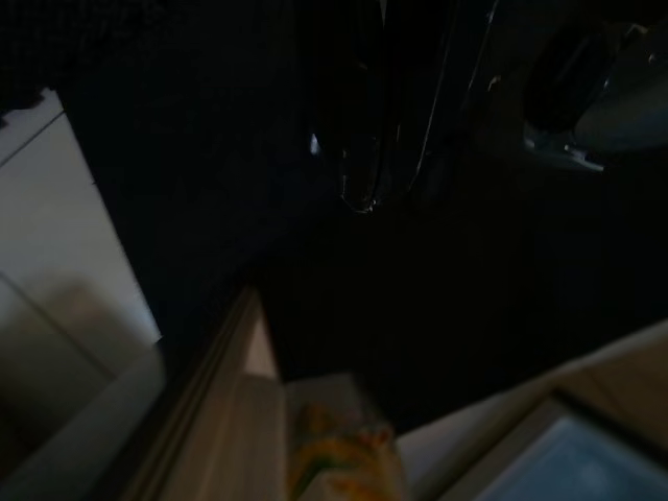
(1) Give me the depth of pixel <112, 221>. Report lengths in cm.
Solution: Roughly 61.0 centimeters.
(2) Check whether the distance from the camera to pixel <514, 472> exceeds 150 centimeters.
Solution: nope
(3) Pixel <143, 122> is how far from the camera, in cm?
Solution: It's roughly 59.1 centimeters from the lens.
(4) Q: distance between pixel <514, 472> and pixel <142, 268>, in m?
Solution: It comes to 0.665 meters.
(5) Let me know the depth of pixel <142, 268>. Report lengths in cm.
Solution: Maybe 62.4 centimeters.
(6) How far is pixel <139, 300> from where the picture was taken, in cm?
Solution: Maybe 63.1 centimeters.
